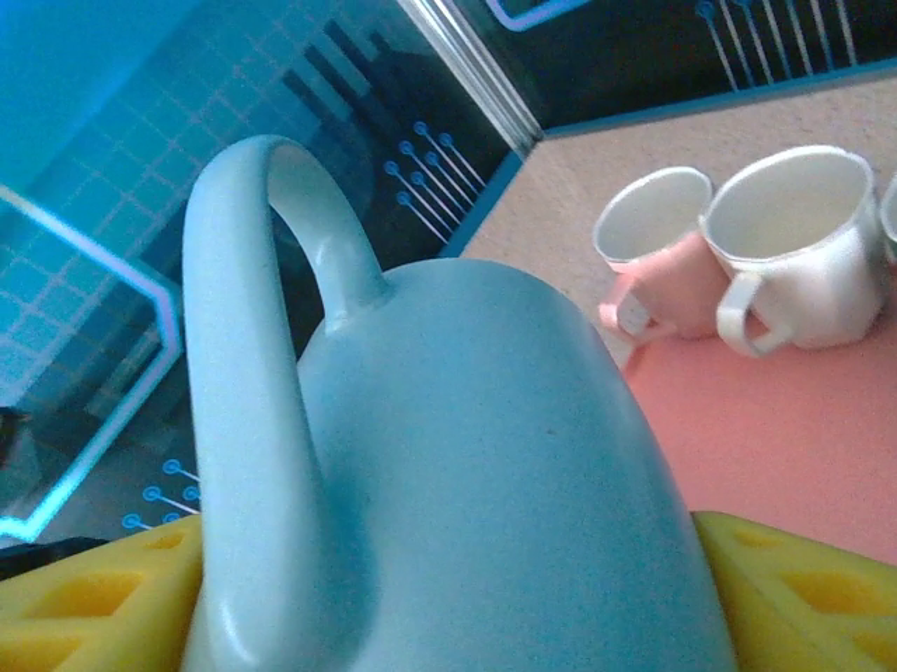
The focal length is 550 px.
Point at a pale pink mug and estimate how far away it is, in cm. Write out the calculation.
Pixel: (646, 234)
Opposite edges: (649, 175), (668, 335)
Span in pixels = √((668 − 649)² + (335 − 175)²) = 161 px
True span ≈ 11.6 cm
Depth = focal length × true span ÷ span in pixels = 550 × 11.6 ÷ 161 = 39.6 cm
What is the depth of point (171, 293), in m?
0.61
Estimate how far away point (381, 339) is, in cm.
8.7
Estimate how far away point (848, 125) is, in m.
0.45
